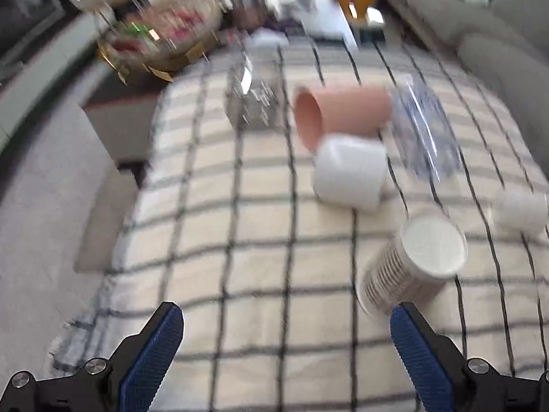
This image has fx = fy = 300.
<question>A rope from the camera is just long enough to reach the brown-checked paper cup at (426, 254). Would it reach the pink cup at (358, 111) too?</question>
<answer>No</answer>
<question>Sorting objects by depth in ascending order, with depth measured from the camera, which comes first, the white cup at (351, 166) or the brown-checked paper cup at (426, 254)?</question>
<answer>The brown-checked paper cup</answer>
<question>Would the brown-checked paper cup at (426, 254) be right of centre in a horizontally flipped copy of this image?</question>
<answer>No</answer>
